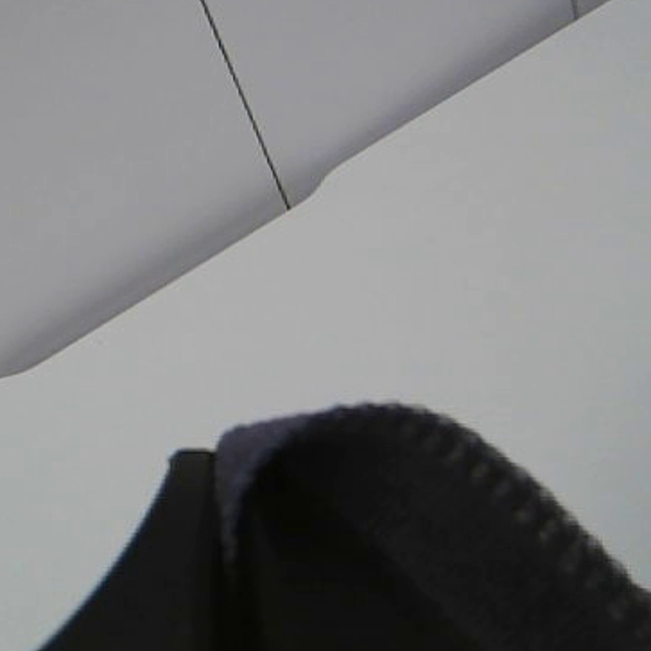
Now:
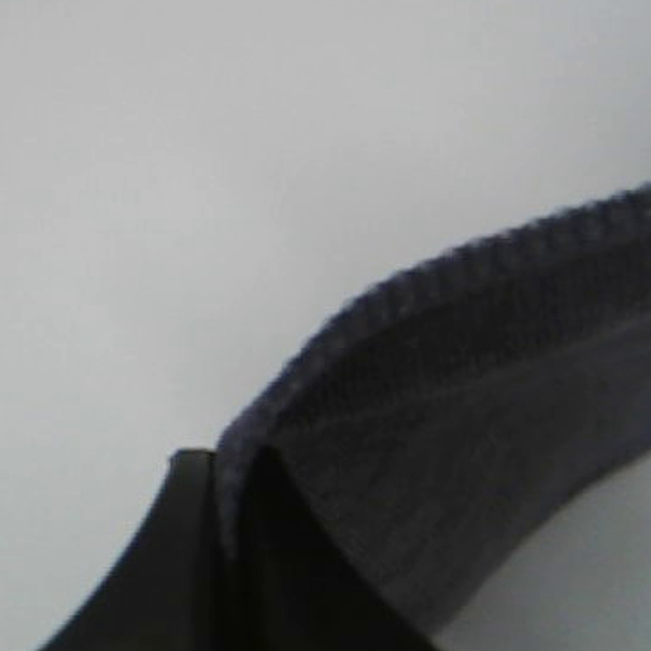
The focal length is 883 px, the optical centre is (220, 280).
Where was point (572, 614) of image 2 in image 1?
out of view
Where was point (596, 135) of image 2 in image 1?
[642, 548]
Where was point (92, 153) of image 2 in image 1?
hidden
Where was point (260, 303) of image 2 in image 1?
out of view
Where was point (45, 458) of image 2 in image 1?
out of view
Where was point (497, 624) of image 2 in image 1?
out of view
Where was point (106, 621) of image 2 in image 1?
on the gripper
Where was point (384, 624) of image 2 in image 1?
on the gripper
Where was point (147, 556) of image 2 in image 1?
on the gripper
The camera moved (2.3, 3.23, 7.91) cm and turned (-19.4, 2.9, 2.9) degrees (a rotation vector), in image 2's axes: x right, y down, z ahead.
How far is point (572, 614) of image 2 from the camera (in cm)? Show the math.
Match in image 1: out of view, so can't triangulate
Depth ≈ 30.2 cm
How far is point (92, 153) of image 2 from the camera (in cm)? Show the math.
Match in image 1: hidden, so can't triangulate
Depth ≈ 50.6 cm
